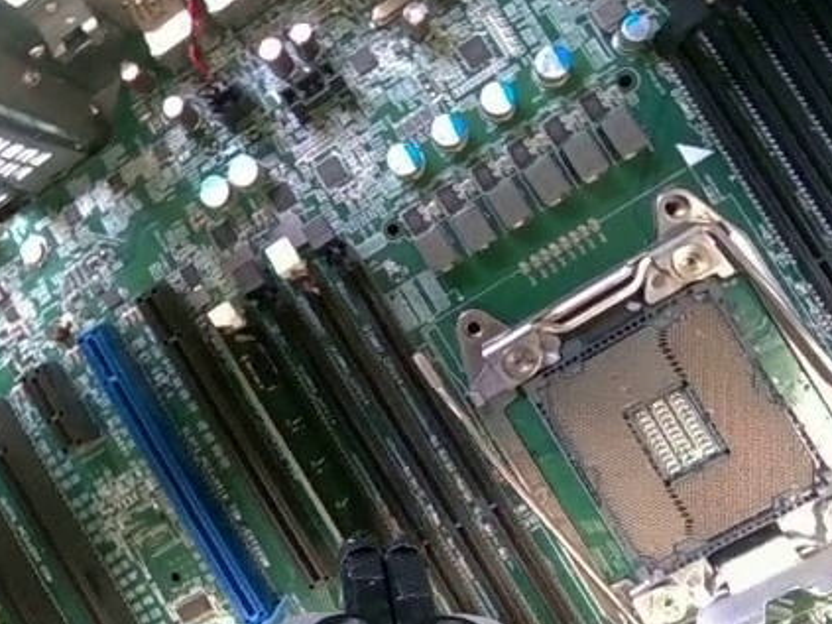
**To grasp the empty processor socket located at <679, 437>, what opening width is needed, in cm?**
roughly 4.9 centimeters

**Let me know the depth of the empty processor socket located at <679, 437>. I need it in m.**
Estimated at 0.189 meters.

